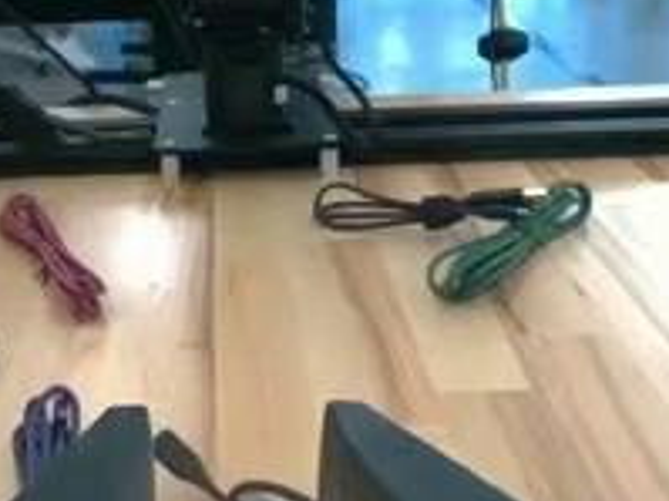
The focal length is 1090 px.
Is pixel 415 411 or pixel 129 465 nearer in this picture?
pixel 129 465

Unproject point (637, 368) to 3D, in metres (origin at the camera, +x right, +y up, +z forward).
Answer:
(0.128, -0.051, 0.501)

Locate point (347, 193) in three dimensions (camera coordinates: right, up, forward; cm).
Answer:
(0.6, 3.6, 70.2)

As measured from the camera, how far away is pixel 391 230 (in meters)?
0.651

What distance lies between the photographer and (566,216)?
64.8cm

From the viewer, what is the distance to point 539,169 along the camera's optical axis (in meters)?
0.750

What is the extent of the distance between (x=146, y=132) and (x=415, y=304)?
0.296 meters

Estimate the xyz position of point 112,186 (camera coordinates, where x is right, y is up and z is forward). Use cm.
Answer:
(-14.9, 4.3, 71.8)

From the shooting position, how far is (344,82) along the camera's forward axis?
83.2 cm

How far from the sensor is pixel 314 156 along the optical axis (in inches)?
29.04

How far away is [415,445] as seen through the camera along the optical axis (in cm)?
9.6

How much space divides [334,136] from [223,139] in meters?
0.074

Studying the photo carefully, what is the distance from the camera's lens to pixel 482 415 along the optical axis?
1.511ft

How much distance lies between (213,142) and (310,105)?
0.271 feet

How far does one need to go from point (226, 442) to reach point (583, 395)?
0.152 metres

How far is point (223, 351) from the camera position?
19.97 inches

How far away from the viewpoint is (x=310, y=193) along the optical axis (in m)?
0.704

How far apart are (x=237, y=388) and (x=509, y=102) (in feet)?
1.469

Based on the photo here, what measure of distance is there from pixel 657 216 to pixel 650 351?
175 millimetres
